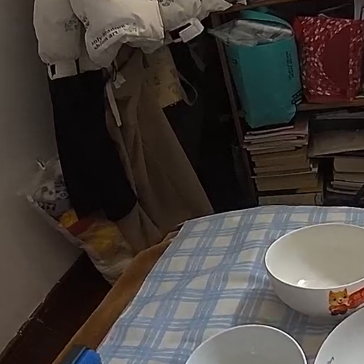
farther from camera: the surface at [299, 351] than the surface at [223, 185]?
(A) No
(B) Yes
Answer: (A)
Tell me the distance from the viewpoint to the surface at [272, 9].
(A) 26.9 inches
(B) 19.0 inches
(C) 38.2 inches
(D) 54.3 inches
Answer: (C)
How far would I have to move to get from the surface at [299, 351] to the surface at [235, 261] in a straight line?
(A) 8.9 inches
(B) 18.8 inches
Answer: (A)
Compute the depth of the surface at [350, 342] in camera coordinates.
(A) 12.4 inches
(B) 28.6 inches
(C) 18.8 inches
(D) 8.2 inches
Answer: (A)
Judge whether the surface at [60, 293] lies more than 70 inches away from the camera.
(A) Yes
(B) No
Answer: (B)
